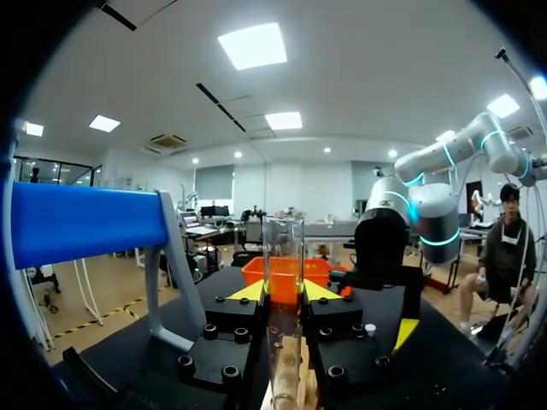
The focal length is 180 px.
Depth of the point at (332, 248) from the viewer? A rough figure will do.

3.4m

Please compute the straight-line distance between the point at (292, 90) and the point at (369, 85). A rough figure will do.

1.1m

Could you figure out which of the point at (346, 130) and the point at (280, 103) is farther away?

The point at (346, 130)

